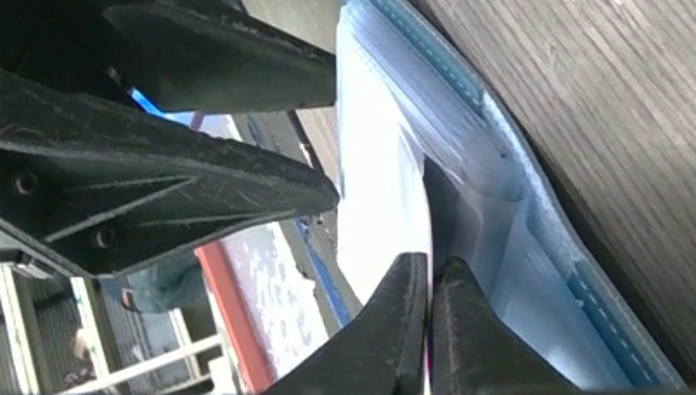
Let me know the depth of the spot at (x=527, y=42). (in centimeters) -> about 13.1 cm
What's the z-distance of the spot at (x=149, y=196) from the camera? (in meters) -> about 0.206 m
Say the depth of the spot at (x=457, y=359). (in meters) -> about 0.089 m
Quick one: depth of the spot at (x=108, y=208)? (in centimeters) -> about 21.1 cm
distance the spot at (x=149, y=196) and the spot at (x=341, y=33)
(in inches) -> about 2.7 in
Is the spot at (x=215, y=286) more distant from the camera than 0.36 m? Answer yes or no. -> yes
